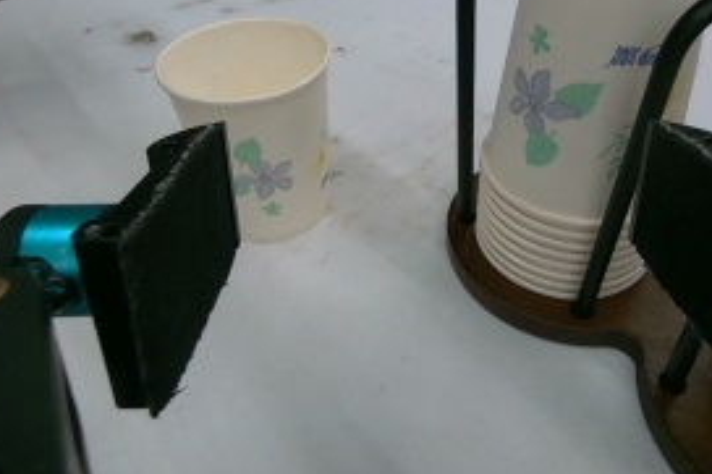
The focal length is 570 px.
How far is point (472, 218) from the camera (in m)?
0.248
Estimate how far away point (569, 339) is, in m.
0.211
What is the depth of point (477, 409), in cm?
19.5
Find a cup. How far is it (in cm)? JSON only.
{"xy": [242, 74], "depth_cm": 26.2}
